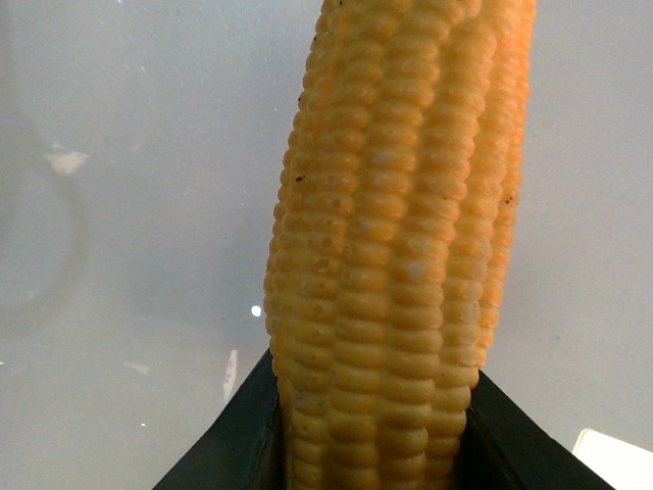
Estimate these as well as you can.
From the lens, pixel [609, 195] is about 6 inches away.
Between pixel [402, 443] and pixel [45, 127], the one closer to the camera is pixel [402, 443].
The Euclidean distance from pixel [405, 295] to pixel [587, 229] measures 5 inches.
The distance from the camera to pixel [587, 229] is 6 inches.
Of pixel [78, 335] and pixel [405, 295], the one with the larger depth is pixel [78, 335].
In camera coordinates, pixel [317, 467] has a depth of 3 inches.
